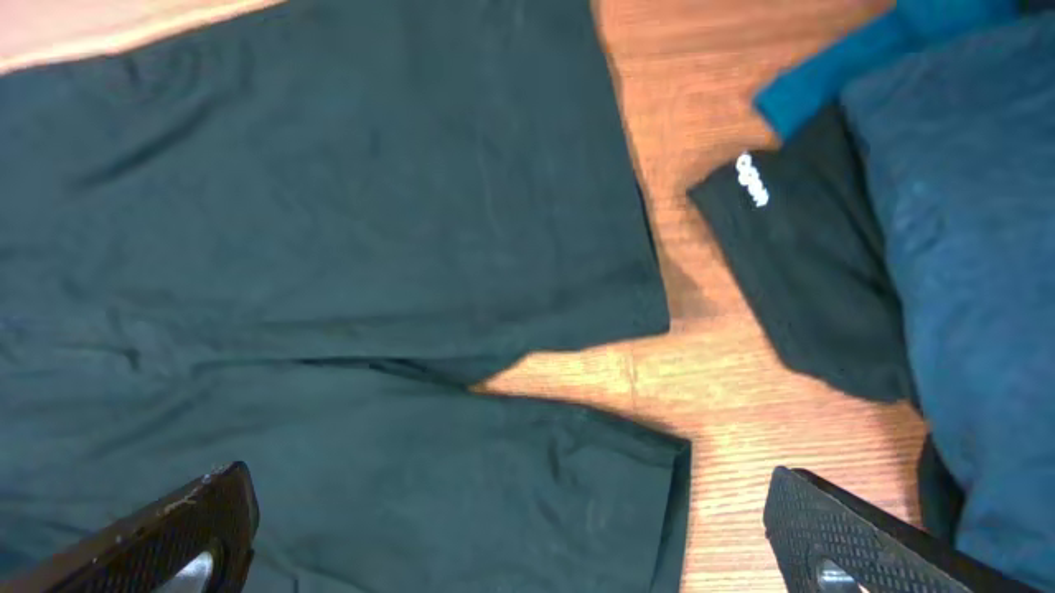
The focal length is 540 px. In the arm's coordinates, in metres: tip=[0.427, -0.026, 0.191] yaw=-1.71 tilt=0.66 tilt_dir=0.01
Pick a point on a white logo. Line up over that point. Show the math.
White logo: pixel (752, 180)
Going straight down, the gripper lands at: (566, 441)
Offset right in the picture ≈ 0.103 m
Offset up in the picture ≈ 0.138 m
Picture right, in the arm's axes = (cos(yaw), sin(yaw)) = (cos(-1.71), sin(-1.71)) = (-0.139, -0.990)
Picture up, in the arm's axes = (-sin(yaw), cos(yaw)) = (0.990, -0.139)
Move = offset right × picture right + offset up × picture up = 0.103 × (-0.139, -0.990) + 0.138 × (0.990, -0.139) = (0.122, -0.121) m
Goal = tip + move = (0.427, -0.026) + (0.122, -0.121) = (0.549, -0.147) m
Length of the move = √(0.122² + (-0.121)²) = 0.172 m
Lined up to begin with (within 0.02 m)? 0.172 ≥ 0.02, so no
